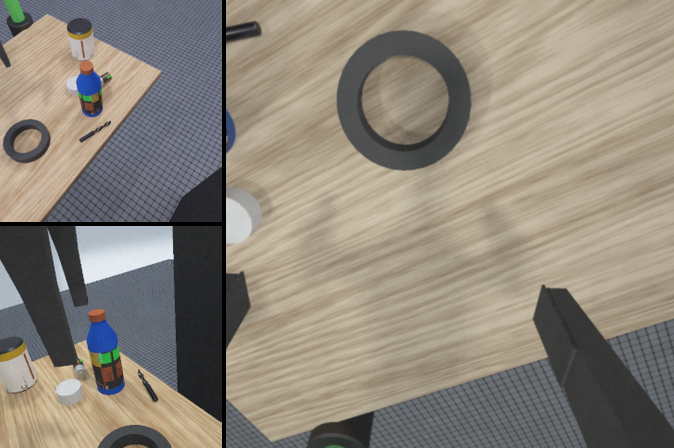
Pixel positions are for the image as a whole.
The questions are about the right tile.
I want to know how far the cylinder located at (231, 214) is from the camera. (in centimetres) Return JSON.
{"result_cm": 33.2}
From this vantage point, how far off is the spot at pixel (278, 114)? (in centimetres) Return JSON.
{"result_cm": 31.8}
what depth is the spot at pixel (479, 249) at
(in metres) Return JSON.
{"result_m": 0.393}
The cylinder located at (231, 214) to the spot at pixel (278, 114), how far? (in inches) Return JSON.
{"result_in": 4.2}
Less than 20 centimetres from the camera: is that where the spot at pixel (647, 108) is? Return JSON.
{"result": false}
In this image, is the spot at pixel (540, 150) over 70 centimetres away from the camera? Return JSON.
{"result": false}
